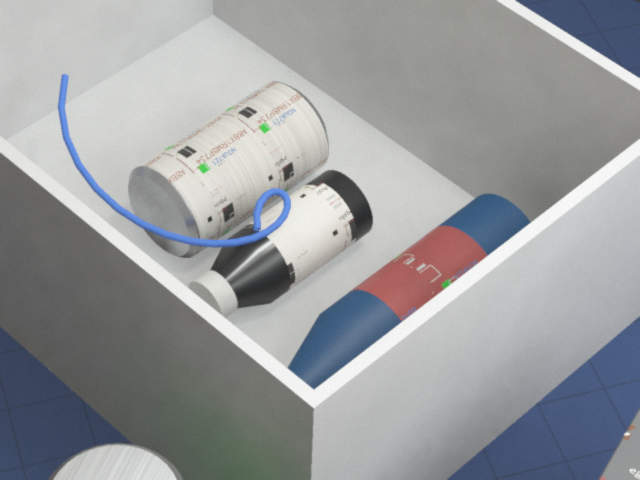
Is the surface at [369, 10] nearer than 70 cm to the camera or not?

Nope

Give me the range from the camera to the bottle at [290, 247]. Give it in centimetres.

112.4 cm

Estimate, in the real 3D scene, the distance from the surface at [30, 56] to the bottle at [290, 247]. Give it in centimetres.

23.1 cm

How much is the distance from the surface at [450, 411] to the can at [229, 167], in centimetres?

23.0 cm

